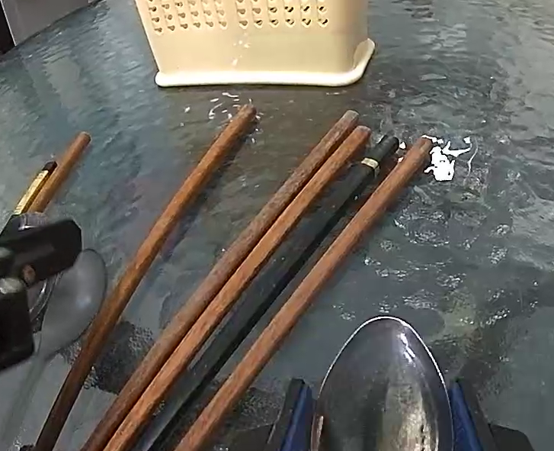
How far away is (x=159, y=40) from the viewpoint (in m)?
0.270

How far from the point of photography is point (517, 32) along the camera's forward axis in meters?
0.288

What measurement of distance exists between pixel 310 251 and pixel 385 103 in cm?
10.6

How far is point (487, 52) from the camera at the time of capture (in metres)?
0.267

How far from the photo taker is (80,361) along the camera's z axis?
0.489 ft

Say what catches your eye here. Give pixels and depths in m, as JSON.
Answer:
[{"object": "oval steel spoon", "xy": [381, 418], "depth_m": 0.107}]

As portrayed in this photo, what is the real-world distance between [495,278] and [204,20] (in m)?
0.207

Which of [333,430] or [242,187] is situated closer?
[333,430]

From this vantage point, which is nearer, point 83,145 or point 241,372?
point 241,372

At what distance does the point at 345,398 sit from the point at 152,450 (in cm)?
6.2

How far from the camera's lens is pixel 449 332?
13.7cm

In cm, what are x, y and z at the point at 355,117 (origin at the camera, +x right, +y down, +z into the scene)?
(3.6, -5.1, 21.7)

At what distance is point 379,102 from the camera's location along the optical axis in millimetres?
235

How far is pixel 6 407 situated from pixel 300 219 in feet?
0.449

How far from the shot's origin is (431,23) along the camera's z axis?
308mm

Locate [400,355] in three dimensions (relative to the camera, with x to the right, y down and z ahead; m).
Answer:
(0.031, 0.033, 0.114)

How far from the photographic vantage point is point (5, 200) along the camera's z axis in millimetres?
242

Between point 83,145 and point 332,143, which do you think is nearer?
point 332,143
